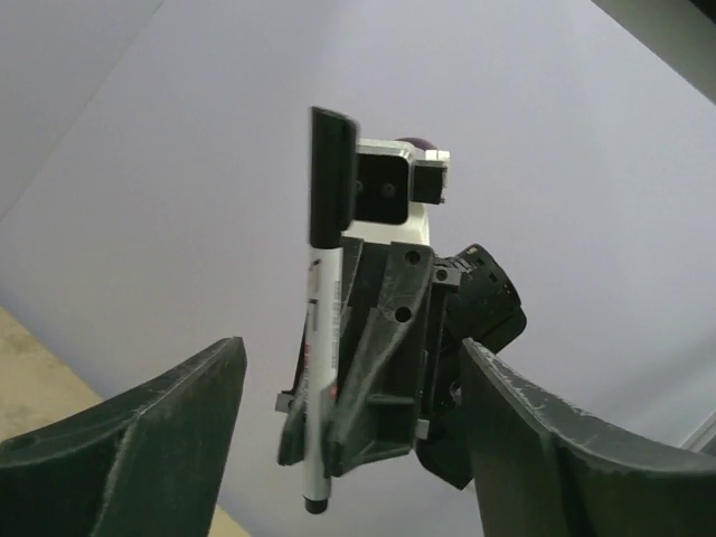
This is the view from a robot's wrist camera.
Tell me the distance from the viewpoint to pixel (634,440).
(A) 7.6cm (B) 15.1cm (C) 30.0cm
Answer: A
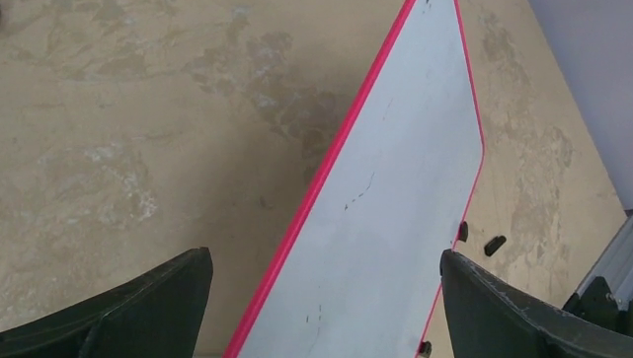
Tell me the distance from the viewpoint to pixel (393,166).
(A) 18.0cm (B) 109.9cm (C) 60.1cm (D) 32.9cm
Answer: D
